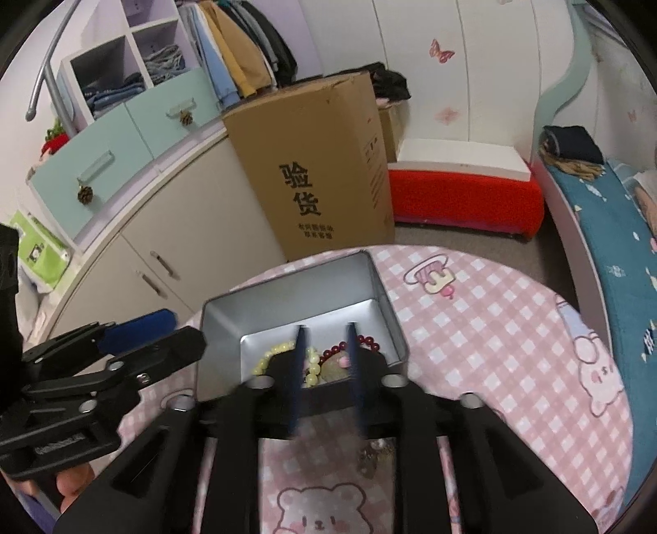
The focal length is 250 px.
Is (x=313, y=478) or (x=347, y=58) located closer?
(x=313, y=478)

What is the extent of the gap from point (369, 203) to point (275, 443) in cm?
76.6

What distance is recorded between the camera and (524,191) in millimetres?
806

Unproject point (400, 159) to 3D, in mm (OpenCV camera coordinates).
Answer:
(348, -523, 1041)

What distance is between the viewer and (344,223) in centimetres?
90.6

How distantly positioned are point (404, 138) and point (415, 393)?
143.4 centimetres

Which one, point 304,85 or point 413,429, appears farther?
point 304,85

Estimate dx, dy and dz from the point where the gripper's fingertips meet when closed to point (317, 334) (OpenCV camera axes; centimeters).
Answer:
(-0.7, 1.9, 10.3)

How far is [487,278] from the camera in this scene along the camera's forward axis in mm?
215

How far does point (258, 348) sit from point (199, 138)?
0.890 metres

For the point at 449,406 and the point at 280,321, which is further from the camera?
the point at 280,321

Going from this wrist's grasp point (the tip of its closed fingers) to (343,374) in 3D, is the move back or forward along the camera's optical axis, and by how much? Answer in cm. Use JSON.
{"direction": "forward", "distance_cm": 6.1}

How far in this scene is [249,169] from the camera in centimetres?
85.0

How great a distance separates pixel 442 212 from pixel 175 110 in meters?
1.204

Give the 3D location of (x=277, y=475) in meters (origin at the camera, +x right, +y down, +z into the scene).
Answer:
(-0.037, 0.160, 0.152)

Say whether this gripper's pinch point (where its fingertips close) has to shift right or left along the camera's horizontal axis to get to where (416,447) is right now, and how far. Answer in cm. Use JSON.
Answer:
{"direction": "right", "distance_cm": 2.2}

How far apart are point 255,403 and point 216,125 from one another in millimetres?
1063

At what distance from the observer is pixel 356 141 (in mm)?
650

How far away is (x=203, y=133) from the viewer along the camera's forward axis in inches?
30.86

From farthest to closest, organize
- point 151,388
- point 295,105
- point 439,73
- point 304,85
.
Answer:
1. point 439,73
2. point 304,85
3. point 295,105
4. point 151,388

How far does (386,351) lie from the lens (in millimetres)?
201

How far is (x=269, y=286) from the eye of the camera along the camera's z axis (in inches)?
7.90

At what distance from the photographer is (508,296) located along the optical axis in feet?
0.642

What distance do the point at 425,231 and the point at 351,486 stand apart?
4.169ft

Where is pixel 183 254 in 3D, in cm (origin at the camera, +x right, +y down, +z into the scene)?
(-44.1, -5.9, 71.2)

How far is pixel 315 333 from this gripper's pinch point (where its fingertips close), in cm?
10.5

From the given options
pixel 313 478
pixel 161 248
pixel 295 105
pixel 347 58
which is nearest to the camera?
pixel 313 478
